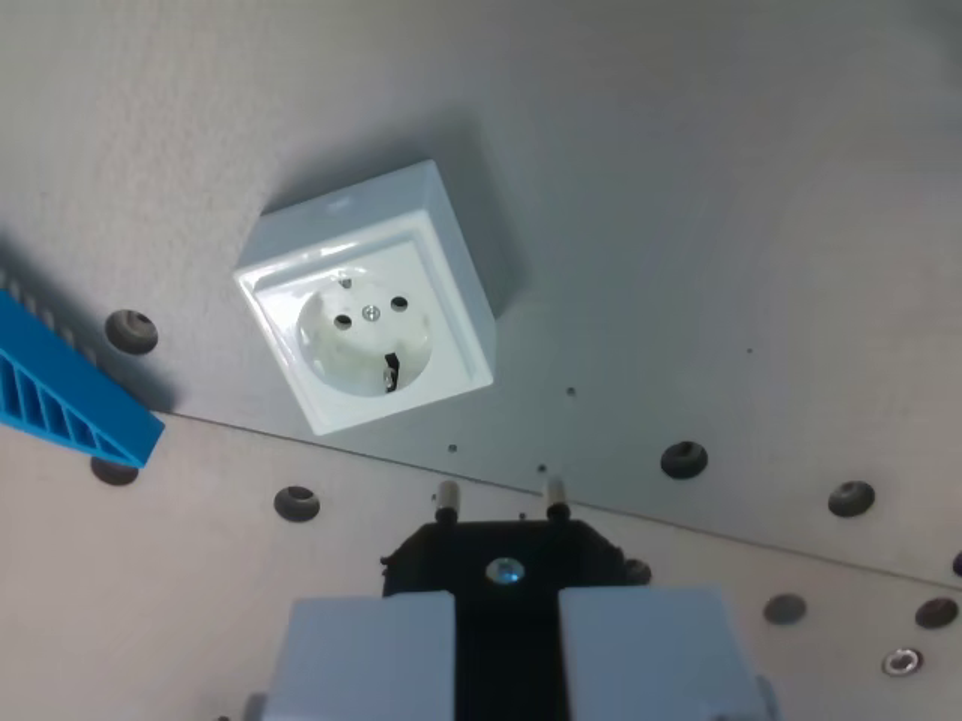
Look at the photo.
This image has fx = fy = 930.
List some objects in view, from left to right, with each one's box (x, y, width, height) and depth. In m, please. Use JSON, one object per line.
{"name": "blue plastic part", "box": [0, 290, 164, 179], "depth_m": 0.298}
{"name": "white power socket", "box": [234, 161, 262, 275], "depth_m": 0.283}
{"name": "metal screw", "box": [882, 647, 41, 30], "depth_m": 0.407}

